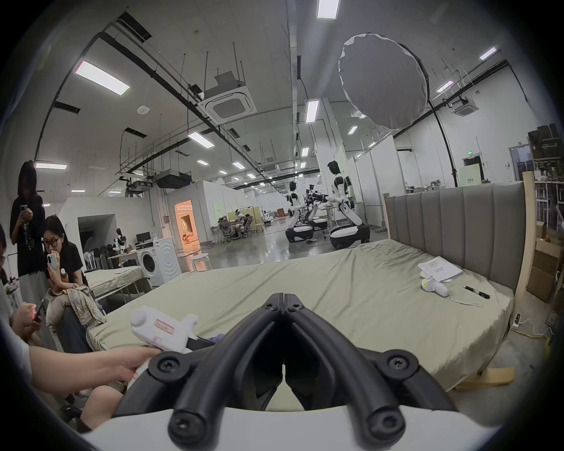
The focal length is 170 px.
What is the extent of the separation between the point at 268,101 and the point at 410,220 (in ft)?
22.700

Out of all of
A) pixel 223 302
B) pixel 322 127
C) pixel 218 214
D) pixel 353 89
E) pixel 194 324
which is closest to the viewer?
pixel 194 324

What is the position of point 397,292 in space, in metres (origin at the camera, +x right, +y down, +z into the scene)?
(0.445, 0.258, 0.509)

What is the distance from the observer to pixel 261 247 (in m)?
4.854

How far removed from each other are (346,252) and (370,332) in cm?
86.3

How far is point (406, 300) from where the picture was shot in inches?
17.44

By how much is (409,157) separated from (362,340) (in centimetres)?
1086.9

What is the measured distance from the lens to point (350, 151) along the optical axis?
8.251 meters

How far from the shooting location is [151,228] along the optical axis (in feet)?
21.793

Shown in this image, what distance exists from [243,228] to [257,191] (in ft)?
7.522

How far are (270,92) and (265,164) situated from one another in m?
4.704

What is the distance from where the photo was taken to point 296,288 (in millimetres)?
792

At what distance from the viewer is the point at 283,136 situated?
801.9cm

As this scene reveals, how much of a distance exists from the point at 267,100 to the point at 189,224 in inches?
275.54

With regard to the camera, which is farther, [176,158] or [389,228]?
[176,158]

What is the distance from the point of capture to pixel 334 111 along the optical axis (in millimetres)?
6398

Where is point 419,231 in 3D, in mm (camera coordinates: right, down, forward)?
(820, 35, 771)

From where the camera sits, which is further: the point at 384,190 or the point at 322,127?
the point at 322,127

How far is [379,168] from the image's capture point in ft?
9.735

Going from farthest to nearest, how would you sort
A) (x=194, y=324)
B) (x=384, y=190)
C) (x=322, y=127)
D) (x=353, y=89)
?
(x=322, y=127) > (x=384, y=190) > (x=353, y=89) > (x=194, y=324)

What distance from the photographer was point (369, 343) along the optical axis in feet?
1.103

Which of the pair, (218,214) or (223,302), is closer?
(223,302)

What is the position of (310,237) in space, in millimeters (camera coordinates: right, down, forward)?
(754, 305, 4301)
